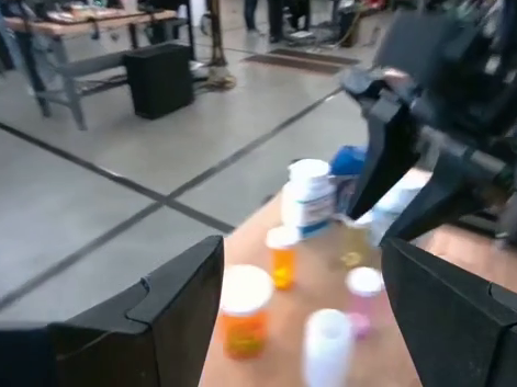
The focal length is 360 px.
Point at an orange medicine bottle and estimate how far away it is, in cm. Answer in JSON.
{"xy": [247, 284], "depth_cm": 26.5}
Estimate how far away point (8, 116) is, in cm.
331.2
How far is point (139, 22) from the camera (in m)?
3.31
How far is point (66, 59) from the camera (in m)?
2.91
